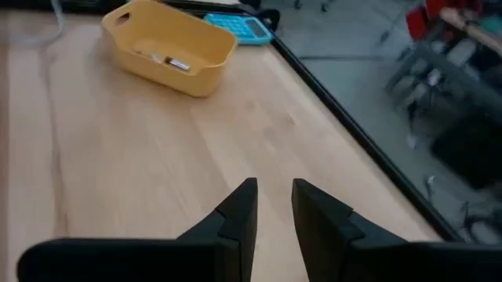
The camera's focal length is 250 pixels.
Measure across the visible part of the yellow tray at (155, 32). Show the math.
Actual size ~ 20.6 cm
Edge pixels: (103, 19), (223, 69)
Size in pixels = sqrt((223 - 103)**2 + (69 - 19)**2) = 130 px
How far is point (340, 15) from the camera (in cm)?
356.7
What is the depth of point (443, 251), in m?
0.035
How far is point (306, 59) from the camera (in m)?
2.406
